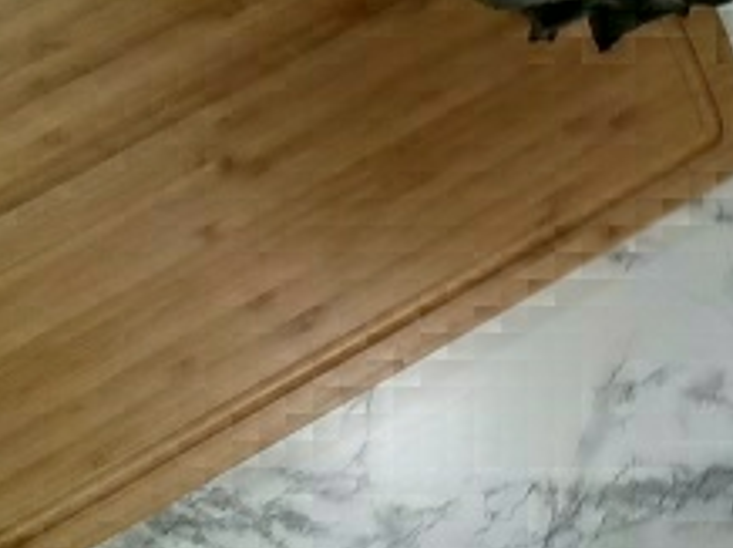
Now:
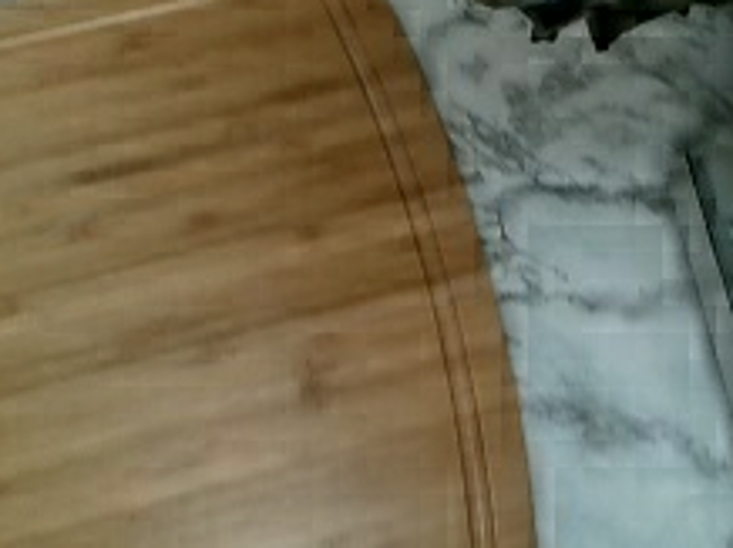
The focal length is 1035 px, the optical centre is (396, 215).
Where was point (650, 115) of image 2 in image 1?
out of view
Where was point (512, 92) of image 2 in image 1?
out of view
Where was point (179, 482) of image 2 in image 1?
[430, 116]
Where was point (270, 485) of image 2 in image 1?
[509, 100]
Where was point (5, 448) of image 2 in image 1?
[272, 125]
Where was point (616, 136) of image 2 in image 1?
out of view
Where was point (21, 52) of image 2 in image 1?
out of view
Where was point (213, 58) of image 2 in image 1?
out of view
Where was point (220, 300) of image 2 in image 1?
out of view
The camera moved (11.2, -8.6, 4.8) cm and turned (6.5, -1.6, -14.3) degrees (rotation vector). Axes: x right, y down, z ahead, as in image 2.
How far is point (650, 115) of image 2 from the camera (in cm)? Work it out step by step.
Same point in image 1: out of view, so can't triangulate
Depth ≈ 45.8 cm
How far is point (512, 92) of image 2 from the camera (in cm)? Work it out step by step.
Same point in image 1: out of view, so can't triangulate
Depth ≈ 45.8 cm
